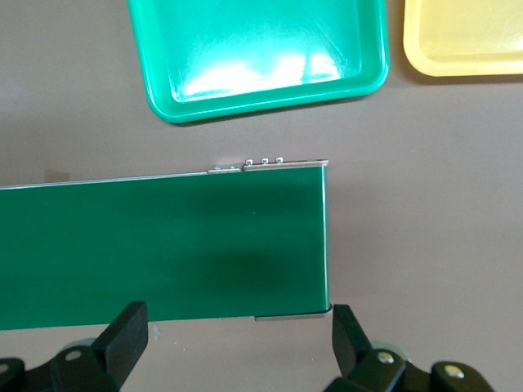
The approach-axis offset between the TCP and the yellow tray located at x=453, y=37 is 19.4 cm.
The fingertips will meet the green tray located at x=218, y=57 after a gripper-frame move of 3.6 cm to the left, 19.0 cm up and 20.2 cm forward.
In the wrist camera view, aligning the jaws with the yellow tray located at x=453, y=37 takes a move of 21.5 cm to the right and 21.0 cm up.
